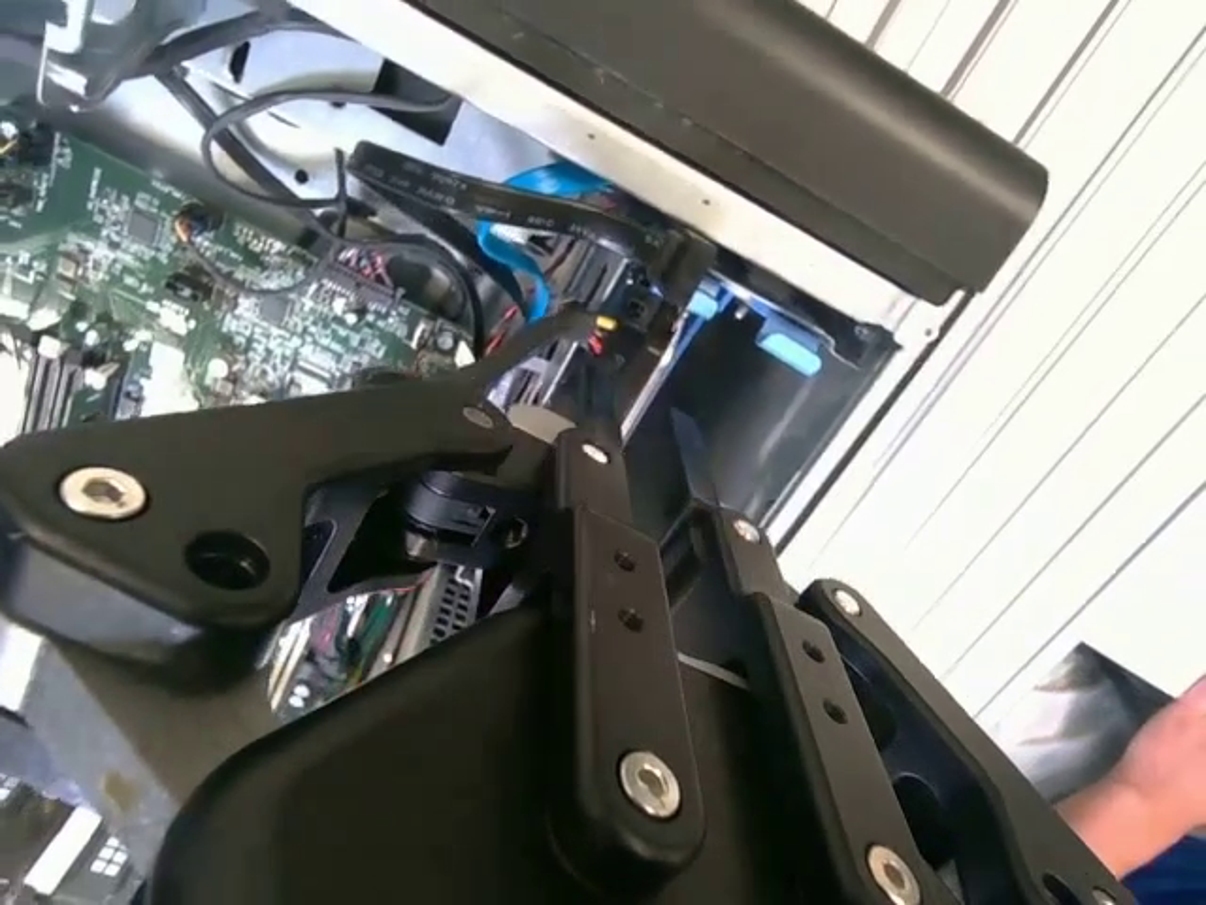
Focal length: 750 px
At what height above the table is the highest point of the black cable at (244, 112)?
It reaches 0.101 meters.
